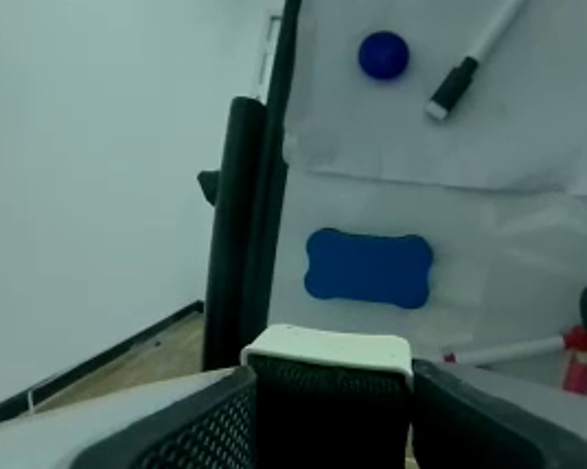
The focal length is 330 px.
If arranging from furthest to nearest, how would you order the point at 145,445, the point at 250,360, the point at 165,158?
the point at 165,158
the point at 250,360
the point at 145,445

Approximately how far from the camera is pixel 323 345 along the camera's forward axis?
0.097 meters

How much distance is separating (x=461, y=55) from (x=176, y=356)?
2084 millimetres

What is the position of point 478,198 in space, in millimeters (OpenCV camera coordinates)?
(103, -19, 168)

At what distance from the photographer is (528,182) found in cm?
15.4

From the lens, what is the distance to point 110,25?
126.8 cm

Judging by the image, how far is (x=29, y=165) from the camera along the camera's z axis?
1113mm

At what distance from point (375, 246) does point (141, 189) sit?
5.868ft

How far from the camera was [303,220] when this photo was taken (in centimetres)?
19.7

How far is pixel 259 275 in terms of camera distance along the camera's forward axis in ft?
0.671

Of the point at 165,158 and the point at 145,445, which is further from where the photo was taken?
the point at 165,158

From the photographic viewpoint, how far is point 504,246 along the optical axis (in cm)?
16.7

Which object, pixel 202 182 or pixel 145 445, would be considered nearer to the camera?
pixel 145 445

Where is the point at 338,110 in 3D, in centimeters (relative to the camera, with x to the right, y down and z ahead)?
(2.5, -7.0, 17.7)

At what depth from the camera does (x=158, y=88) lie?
1663mm

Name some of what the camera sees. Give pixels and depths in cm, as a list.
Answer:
- blue round magnet (382, 58): 16.5 cm
- black marker (476, 49): 15.2 cm
- eraser (329, 452): 8.9 cm

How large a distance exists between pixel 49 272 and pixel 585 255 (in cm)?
168.3

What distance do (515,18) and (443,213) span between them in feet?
0.423
